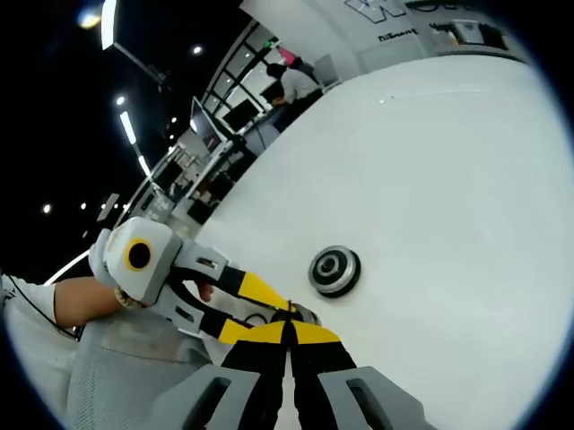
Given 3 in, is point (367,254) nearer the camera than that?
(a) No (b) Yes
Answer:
a
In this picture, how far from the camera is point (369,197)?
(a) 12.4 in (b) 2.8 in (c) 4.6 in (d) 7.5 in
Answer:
d
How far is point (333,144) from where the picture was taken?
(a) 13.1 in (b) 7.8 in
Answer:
a
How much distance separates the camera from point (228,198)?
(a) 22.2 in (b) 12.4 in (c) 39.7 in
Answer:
a
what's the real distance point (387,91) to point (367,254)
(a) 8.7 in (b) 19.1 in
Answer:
b
